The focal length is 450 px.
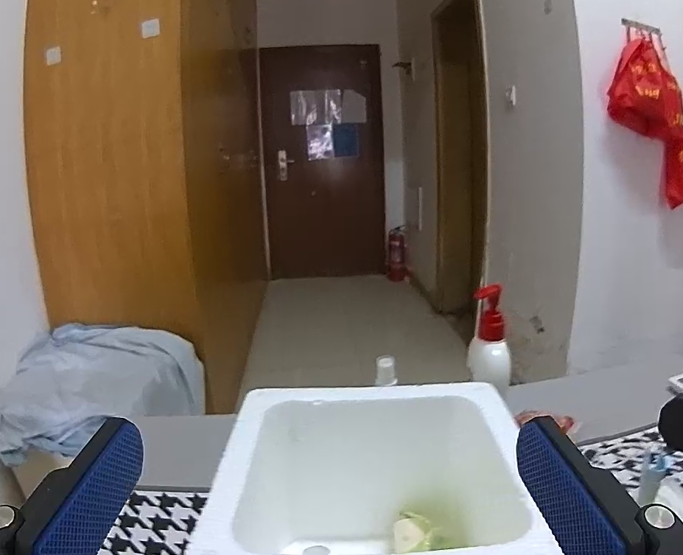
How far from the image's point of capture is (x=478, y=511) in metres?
0.26

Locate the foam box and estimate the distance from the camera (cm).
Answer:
[362, 519], 33.5 cm

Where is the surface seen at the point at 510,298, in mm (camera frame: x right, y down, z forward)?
(762, 94, 1943)

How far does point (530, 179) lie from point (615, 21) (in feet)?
2.41

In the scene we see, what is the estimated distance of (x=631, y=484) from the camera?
379mm

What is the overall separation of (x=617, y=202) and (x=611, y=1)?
2.372ft

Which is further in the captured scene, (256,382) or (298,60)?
(298,60)

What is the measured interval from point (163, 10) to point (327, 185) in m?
2.71

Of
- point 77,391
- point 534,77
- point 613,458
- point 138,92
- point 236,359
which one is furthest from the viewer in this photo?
point 236,359

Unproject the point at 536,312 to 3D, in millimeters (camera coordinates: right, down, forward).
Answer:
(786, 136, 1707)

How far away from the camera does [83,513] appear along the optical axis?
7.3 centimetres

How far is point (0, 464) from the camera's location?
0.97 m

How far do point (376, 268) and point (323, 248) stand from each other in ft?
1.69

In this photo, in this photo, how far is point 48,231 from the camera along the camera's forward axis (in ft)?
4.31

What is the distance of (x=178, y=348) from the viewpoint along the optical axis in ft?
4.44

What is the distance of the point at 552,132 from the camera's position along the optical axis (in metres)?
1.47

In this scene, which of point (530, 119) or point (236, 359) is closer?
point (530, 119)

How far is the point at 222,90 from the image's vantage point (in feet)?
6.36
